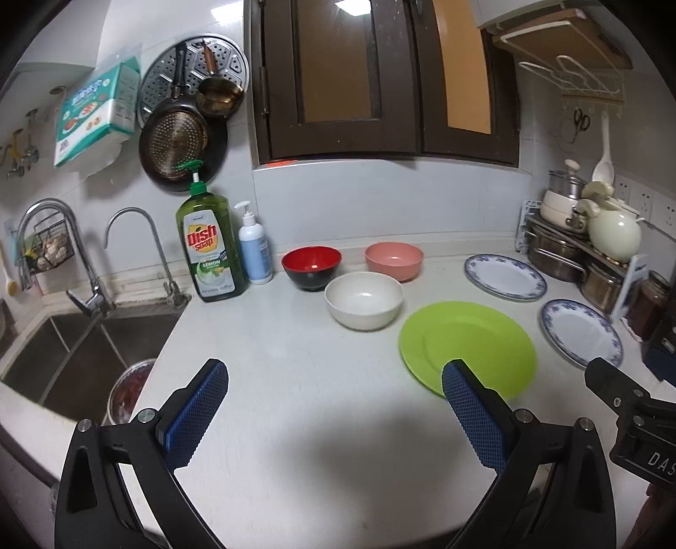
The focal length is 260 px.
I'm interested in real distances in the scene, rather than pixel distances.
Query: How far off is pixel (183, 226) from pixel (345, 129)? Roughly is fine.
Result: The distance is about 38 cm.
Query: Find the depth of pixel (489, 118). Roughly is fine.
Result: Roughly 53 cm.
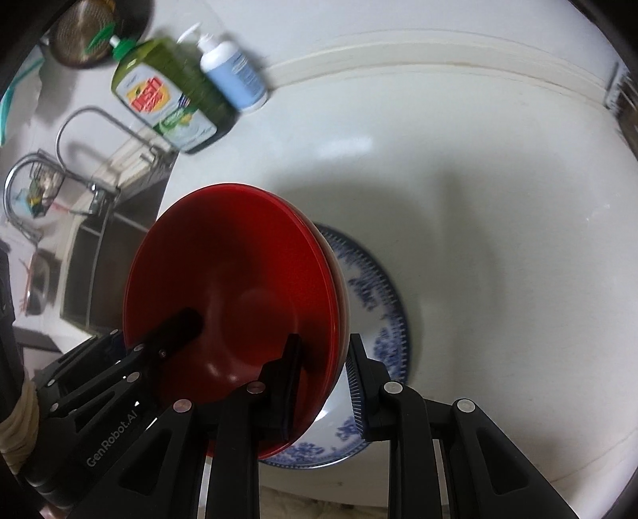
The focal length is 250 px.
Query: How far off is pixel (251, 202) from pixel (326, 69)? Roughly is fine.
Result: The distance is about 34 cm.
Query: Find the depth of pixel (251, 202). Roughly is fine.
Result: Roughly 11 cm.
